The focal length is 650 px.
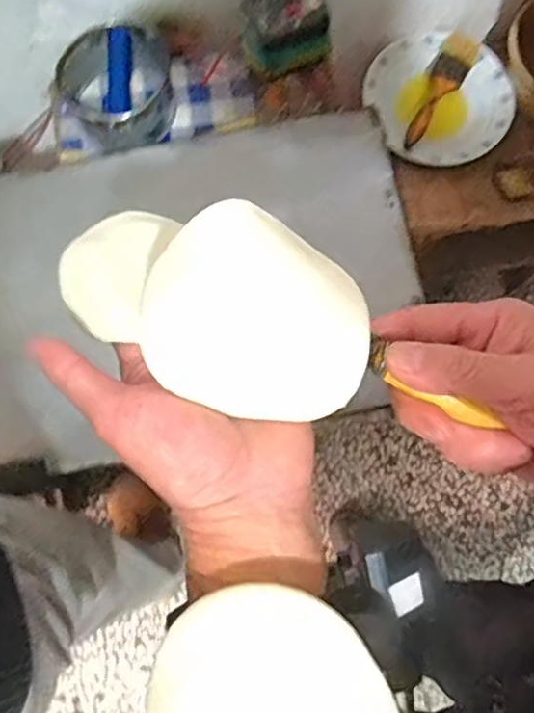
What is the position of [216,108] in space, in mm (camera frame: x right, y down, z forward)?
(-62, -306, 791)

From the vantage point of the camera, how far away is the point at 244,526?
0.911ft

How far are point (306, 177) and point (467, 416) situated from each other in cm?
49.3

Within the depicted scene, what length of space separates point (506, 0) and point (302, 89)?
0.34m

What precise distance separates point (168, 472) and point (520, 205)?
79.2 centimetres

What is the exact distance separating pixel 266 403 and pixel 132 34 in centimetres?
60.9

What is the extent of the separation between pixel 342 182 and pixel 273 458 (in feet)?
1.72

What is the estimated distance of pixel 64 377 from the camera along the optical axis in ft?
0.96

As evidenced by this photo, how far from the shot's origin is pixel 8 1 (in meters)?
0.75

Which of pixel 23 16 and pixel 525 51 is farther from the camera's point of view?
pixel 525 51

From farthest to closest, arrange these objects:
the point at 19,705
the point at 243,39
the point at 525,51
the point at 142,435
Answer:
the point at 525,51
the point at 243,39
the point at 19,705
the point at 142,435

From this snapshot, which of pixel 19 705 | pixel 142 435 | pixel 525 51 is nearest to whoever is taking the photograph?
pixel 142 435

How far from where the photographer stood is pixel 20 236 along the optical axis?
672 millimetres

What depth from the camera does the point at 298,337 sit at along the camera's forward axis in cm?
31.5

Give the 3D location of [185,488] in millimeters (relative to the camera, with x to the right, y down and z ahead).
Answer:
(-34, 56, 275)

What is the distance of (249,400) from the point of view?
303 mm

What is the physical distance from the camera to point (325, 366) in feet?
1.03

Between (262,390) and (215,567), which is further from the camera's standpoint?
(262,390)

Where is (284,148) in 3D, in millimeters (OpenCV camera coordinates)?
(20, -236, 732)

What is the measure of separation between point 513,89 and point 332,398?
2.497 ft

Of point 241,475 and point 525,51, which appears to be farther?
point 525,51

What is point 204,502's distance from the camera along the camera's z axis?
27.6cm

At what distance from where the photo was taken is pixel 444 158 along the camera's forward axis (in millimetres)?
869
